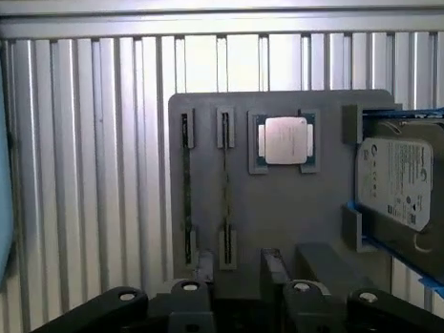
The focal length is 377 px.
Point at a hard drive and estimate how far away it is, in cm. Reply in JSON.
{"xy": [406, 189], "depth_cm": 25.7}
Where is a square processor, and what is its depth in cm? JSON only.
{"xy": [287, 142], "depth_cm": 33.8}
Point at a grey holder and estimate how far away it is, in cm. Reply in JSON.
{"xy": [287, 217], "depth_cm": 35.4}
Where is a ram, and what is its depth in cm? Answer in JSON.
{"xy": [188, 189], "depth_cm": 35.4}
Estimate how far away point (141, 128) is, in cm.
36.4
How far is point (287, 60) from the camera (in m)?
0.355
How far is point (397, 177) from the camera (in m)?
0.269
